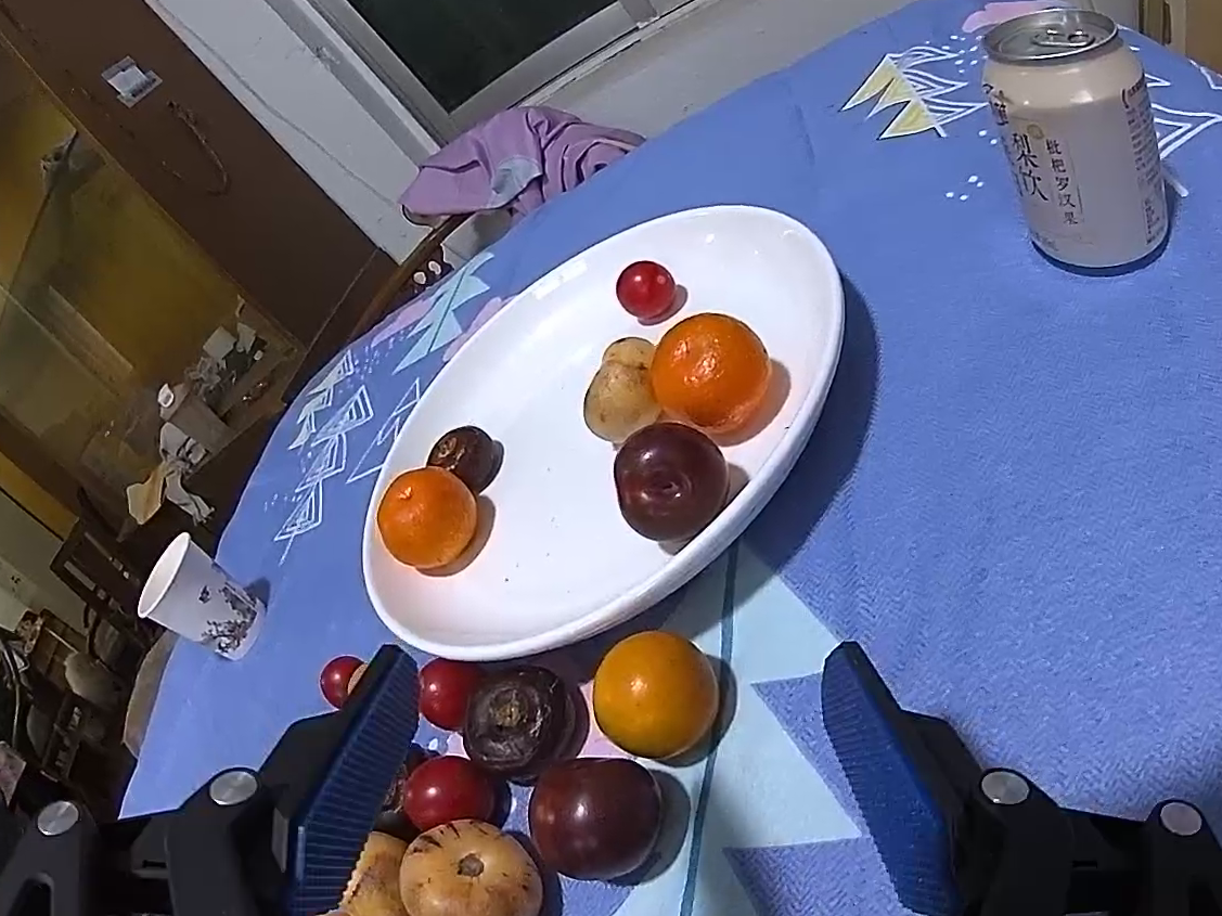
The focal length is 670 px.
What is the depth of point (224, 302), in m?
1.50
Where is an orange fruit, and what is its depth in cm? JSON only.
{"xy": [712, 364], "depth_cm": 23.7}
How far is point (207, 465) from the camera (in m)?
1.26
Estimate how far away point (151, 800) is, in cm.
38.1
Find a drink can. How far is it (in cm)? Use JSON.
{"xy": [1067, 90], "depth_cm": 15.3}
